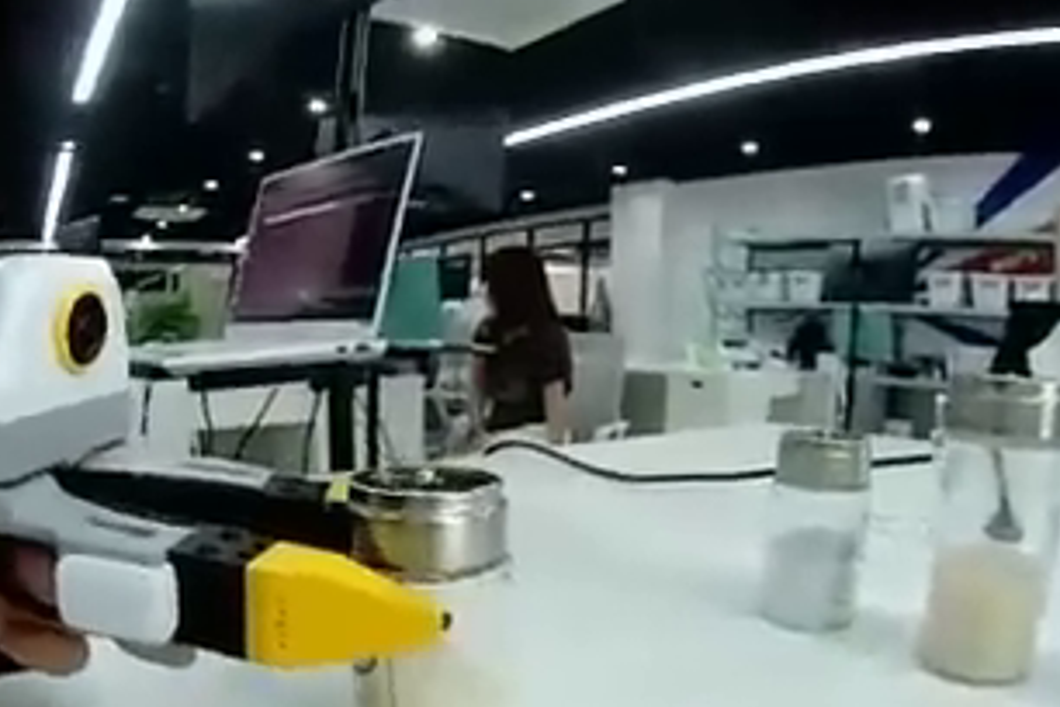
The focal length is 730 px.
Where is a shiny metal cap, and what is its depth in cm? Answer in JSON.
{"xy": [434, 521], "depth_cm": 17.8}
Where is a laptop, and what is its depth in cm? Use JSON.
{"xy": [310, 289], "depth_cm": 81.6}
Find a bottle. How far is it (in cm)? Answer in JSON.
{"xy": [1002, 428], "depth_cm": 23.5}
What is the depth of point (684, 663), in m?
0.286
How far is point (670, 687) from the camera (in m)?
0.263
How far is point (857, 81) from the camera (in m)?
4.446
